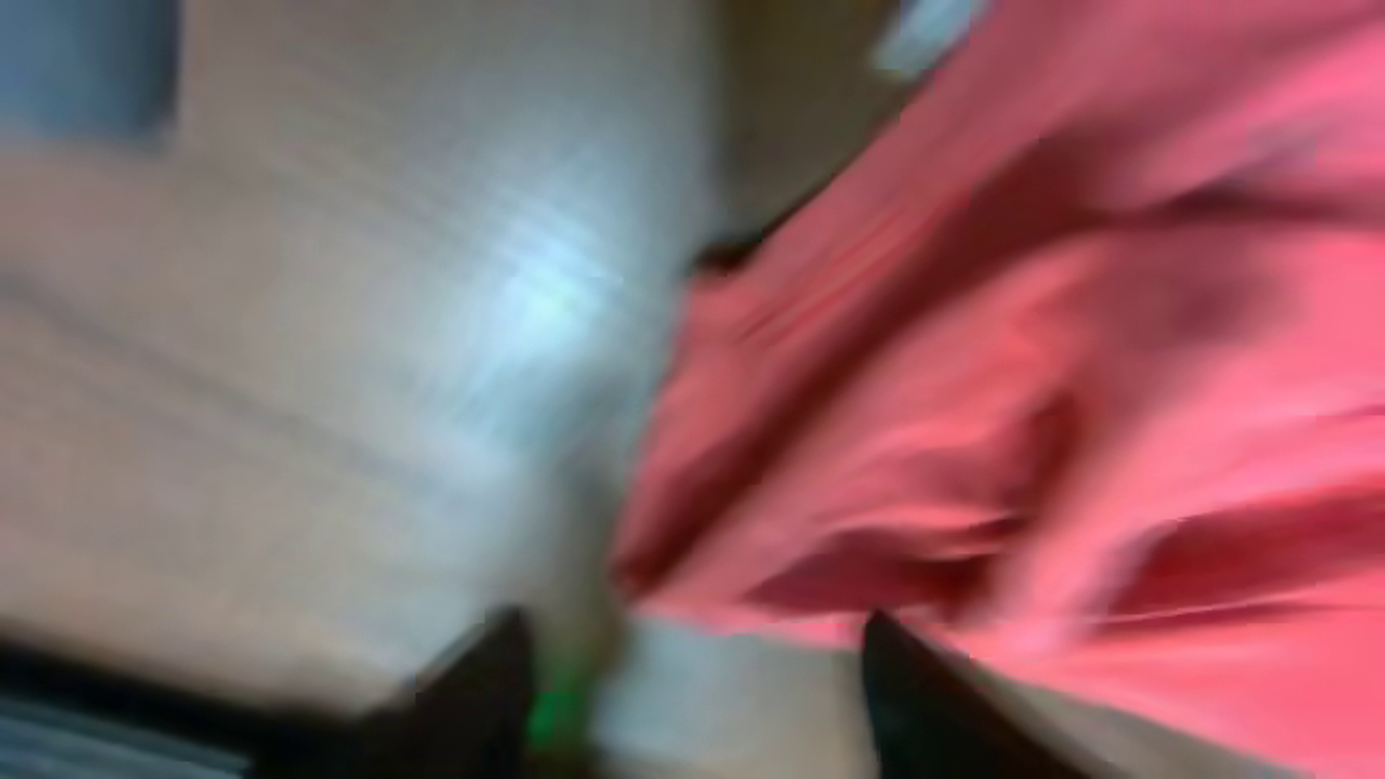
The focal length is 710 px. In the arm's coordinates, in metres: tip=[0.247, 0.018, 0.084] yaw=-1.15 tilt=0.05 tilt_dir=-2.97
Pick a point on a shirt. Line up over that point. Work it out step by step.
Shirt: pixel (1083, 325)
Going straight down, the gripper lands at: (700, 335)
Error right in the image: about 0.089 m
Error up in the image: about 0.012 m
Image right, in the arm's axes = (cos(yaw), sin(yaw)) = (cos(-1.15), sin(-1.15)) = (0.408, -0.913)
Image up, in the arm's axes = (-sin(yaw), cos(yaw)) = (0.913, 0.408)
Move = error right * image right + error up * image up = 0.089 * (0.408, -0.913) + 0.012 * (0.913, 0.408) = (0.047, -0.076) m
Goal = tip + move = (0.247, 0.018) + (0.047, -0.076) = (0.294, -0.058) m
Length of the move = sqrt(0.047^2 + (-0.076)^2) = 0.089 m
Lined up already (within 0.02 m)? 0.089 >= 0.02, so no
